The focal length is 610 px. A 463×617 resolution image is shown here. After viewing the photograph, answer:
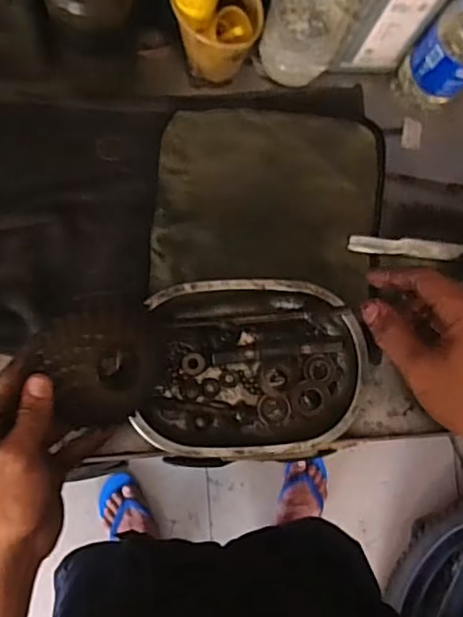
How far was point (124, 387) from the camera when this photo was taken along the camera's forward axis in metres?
0.422

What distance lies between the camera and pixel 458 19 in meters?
0.578

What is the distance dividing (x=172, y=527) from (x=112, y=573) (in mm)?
778

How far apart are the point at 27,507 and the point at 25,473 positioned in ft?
0.072

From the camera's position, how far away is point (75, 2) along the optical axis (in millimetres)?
483

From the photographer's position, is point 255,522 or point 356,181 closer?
point 356,181

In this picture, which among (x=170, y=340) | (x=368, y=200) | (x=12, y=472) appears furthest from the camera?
(x=368, y=200)

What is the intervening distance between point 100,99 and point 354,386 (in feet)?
1.190

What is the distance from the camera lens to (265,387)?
554 mm

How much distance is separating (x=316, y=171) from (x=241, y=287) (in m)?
0.156

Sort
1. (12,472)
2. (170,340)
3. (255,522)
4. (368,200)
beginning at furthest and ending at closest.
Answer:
(255,522)
(368,200)
(170,340)
(12,472)

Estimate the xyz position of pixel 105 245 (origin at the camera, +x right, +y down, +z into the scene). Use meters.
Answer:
(-0.119, -0.057, 0.577)

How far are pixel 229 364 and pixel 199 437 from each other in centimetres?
7.2

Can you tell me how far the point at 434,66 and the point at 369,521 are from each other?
1.082 meters

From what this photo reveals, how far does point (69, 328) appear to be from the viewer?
16.18 inches

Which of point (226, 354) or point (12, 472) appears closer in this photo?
point (12, 472)

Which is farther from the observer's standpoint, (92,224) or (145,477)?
(145,477)

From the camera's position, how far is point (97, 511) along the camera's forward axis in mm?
1310

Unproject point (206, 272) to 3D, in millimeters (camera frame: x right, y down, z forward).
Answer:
(-24, -32, 582)

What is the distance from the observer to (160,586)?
533 mm

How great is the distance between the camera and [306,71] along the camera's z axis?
0.624m

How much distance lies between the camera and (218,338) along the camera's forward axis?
0.560 meters

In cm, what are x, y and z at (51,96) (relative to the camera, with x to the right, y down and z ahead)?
(-17.1, -19.8, 59.5)
